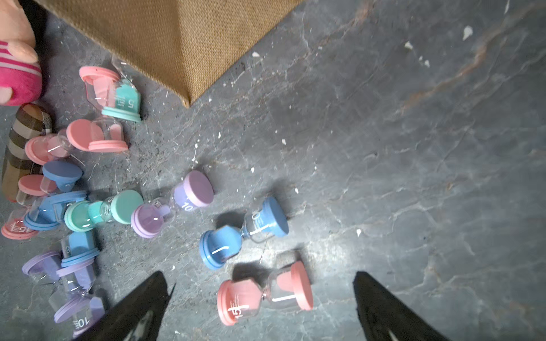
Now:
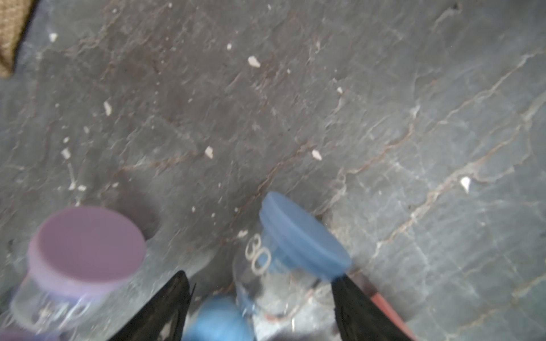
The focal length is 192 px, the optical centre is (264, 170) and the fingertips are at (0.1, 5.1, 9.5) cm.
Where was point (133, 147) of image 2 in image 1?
[223, 154]
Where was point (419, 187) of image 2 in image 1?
[337, 224]
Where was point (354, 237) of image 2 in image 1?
[300, 233]
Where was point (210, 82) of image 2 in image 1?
[263, 142]
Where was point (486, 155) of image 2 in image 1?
[371, 224]
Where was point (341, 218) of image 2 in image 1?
[297, 222]
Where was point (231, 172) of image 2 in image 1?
[258, 182]
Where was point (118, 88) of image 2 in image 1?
[226, 129]
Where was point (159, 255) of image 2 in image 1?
[216, 203]
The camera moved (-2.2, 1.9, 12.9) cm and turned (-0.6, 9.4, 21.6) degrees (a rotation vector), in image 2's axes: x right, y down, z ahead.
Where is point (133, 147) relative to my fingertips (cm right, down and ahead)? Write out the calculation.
Match in image 1: (223, 154)
Lens distortion: small
With the camera's turn undone = (223, 154) rotated by (0.6, -9.4, -21.6) degrees = (186, 174)
Shift in x = 186 - 133 = 53 px
Pixels from centre = 186 - 264 = -78 px
Depth = (focal length * move right - pixels from centre * move ahead) / shift = (192 * (-2.2) - (-78) * 12.9) / 53 = (-422.4 - (-1006.2)) / 53 = 583.8 / 53 = 11.0 cm
Right of the camera = (x - centre x) * depth / focal length = (133 - 264) * 11.0 / 192 = -7.5 cm
Down from the camera = (y - centre y) * depth / focal length = (147 - 170) * 11.0 / 192 = -1.3 cm
From the fingertips = (right, down, depth) - fingertips = (-7.5, -1.3, 11.0) - (0.1, 5.1, 9.5) = (-7.6, -6.4, 1.5) cm
Is that point where the fingertips would close? no
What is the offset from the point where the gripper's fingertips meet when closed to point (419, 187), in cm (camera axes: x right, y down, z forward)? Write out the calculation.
Match in image 1: (337, 224)
Lens distortion: small
With the camera's turn undone = (337, 224) rotated by (0.6, -9.4, -21.6) degrees = (317, 196)
Shift in x = 317 - 419 = -102 px
Pixels from centre = 317 - 264 = 53 px
Depth = (focal length * move right - pixels from centre * move ahead) / shift = (192 * (-2.2) - 53 * 12.9) / (-102) = (-422.4 - 683.7) / (-102) = -1106.1 / (-102) = 10.8 cm
Right of the camera = (x - centre x) * depth / focal length = (419 - 264) * 10.8 / 192 = 8.7 cm
Down from the camera = (y - centre y) * depth / focal length = (187 - 170) * 10.8 / 192 = 1.0 cm
From the fingertips = (right, down, depth) - fingertips = (8.7, 1.0, 10.8) - (0.1, 5.1, 9.5) = (8.6, -4.1, 1.3) cm
Is that point where the fingertips would close? no
